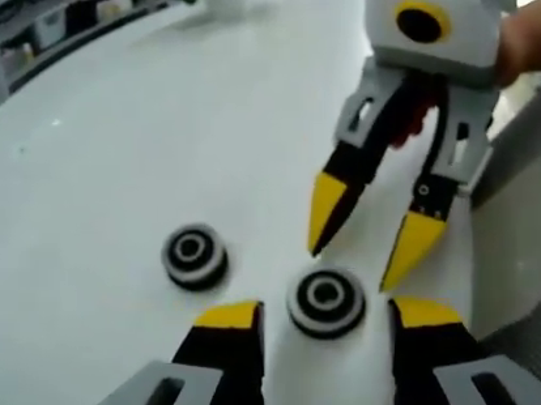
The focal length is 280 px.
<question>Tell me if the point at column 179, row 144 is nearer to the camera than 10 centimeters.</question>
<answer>no</answer>
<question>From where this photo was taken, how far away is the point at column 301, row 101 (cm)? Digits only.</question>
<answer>31</answer>
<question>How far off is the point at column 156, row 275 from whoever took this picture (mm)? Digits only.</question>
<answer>181</answer>
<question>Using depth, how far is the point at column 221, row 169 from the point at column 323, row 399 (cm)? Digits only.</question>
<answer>19</answer>
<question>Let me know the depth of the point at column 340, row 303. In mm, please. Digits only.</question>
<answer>139</answer>
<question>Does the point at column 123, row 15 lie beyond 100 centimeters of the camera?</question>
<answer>yes</answer>
